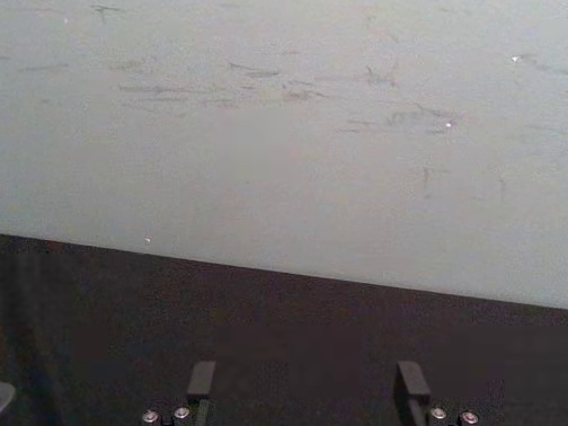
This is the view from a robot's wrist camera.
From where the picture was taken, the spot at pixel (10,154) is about 42.6 centimetres away.
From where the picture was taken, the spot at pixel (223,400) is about 28.2 centimetres away.
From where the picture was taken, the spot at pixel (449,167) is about 36.2 centimetres away.
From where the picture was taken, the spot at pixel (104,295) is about 37.1 centimetres away.
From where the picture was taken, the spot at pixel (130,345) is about 32.1 centimetres away.
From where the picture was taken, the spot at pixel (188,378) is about 29.6 centimetres away.
